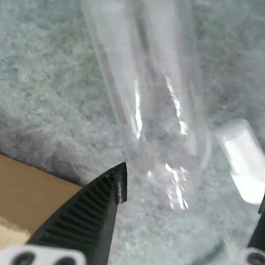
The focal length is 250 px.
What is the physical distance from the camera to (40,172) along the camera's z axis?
0.180m

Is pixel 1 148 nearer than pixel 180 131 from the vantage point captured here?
No

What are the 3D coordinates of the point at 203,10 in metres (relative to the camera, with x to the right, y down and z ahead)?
(0.036, -0.062, 0.125)

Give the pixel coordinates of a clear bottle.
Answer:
(153, 93)

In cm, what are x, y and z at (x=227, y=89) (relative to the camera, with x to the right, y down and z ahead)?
(5.3, -2.4, 13.4)

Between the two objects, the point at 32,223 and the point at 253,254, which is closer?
the point at 253,254

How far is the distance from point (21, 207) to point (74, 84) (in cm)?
7.7

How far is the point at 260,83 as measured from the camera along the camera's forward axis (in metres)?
0.130

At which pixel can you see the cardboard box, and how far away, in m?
[21, 193], 0.155 m

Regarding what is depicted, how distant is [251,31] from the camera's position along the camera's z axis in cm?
12.3

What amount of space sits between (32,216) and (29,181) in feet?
0.105

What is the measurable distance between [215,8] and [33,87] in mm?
115

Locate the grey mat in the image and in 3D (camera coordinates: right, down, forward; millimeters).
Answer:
(37, 72), at (-57, -37, 157)

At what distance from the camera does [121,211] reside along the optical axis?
0.583 ft

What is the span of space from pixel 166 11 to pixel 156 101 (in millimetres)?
48

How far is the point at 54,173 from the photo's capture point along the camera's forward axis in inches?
7.05

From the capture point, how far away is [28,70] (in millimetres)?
158

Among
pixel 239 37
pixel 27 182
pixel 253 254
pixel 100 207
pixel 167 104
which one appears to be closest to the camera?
pixel 253 254

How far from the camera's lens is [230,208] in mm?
158

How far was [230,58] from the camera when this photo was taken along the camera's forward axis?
0.129 metres
